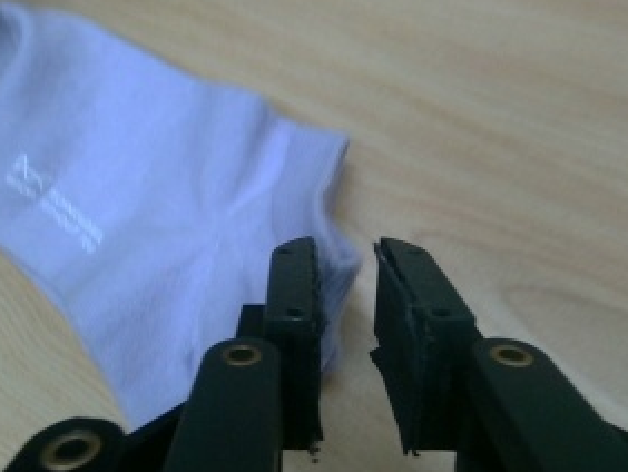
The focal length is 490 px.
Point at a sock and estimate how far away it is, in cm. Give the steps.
Pixel: (121, 214)
Endpoints: (36, 284), (263, 100)
Span in pixels = √((263 − 36)² + (284 − 100)²) = 292 px
Real span ≈ 9.0 cm
Depth = focal length × real span / span in pixels = 490 × 9.0 / 292 = 15.1 cm
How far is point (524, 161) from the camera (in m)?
0.145
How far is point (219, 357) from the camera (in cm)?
6.7
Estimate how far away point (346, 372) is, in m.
0.128
